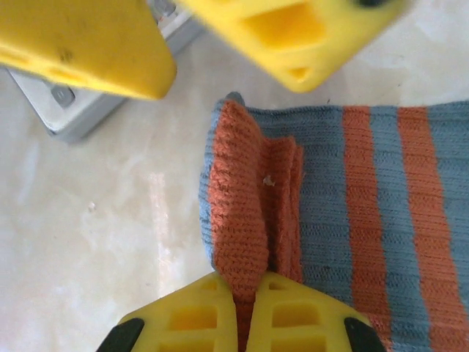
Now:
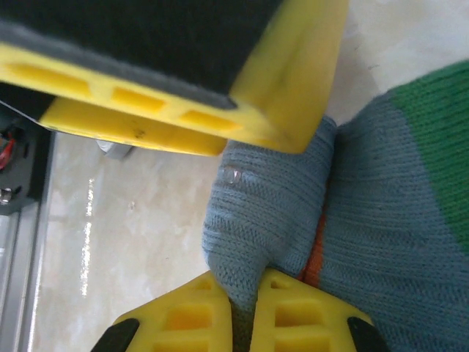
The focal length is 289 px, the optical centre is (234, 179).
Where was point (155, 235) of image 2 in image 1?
[129, 253]
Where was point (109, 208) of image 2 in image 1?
[51, 205]
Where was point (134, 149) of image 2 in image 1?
[93, 129]
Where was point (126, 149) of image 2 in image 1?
[83, 129]
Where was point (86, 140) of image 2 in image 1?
[2, 94]
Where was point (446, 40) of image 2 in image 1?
out of view
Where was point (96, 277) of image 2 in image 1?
[30, 296]
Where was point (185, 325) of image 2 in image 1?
on the gripper
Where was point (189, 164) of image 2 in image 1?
[181, 170]
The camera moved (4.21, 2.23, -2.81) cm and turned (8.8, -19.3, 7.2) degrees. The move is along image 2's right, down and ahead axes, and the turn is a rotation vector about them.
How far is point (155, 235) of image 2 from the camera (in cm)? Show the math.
In image 1: (129, 253)
Lens distortion: small
With the camera's turn undone = (129, 253) rotated by (-8.8, 19.3, -7.2) degrees = (240, 304)
Parallax in x = 240 − 155 = 85 px
Pixels from centre = 240 − 234 = 6 px
Depth = (focal length × move right − pixels from centre × move ahead) / parallax = (289 × 4.21 − 6 × (-2.81)) / 85 = (1216.69 − (-16.86)) / 85 = 1233.55 / 85 = 14.5 cm
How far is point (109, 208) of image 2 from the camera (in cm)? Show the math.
In image 1: (51, 205)
Lens distortion: small
With the camera's turn undone = (51, 205) rotated by (-8.8, 19.3, -7.2) degrees = (170, 259)
Parallax in x = 170 − 109 = 61 px
Pixels from centre = 170 − 234 = -64 px
Depth = (focal length × move right − pixels from centre × move ahead) / parallax = (289 × 4.21 − (-64) × (-2.81)) / 61 = (1216.69 − 179.84) / 61 = 1036.85 / 61 = 17.0 cm
